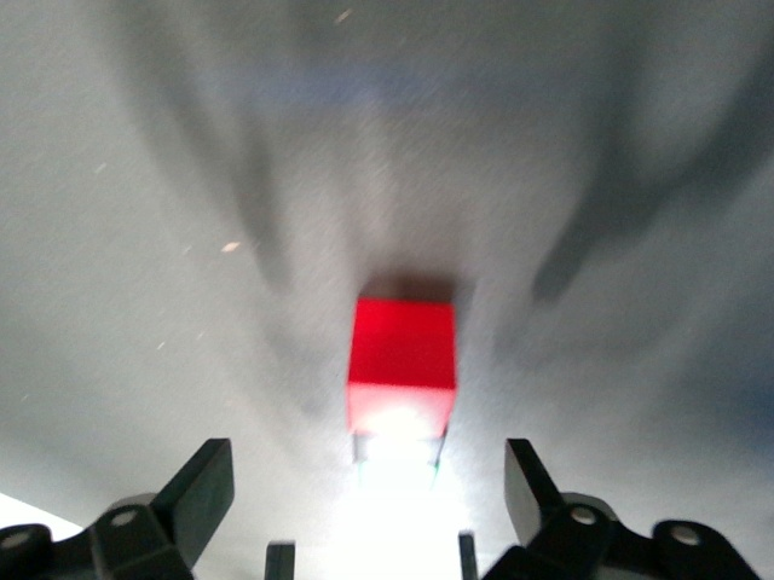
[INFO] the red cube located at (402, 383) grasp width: 0.03 metres.
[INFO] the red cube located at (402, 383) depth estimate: 0.14 metres.
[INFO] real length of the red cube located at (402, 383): 0.05 metres.
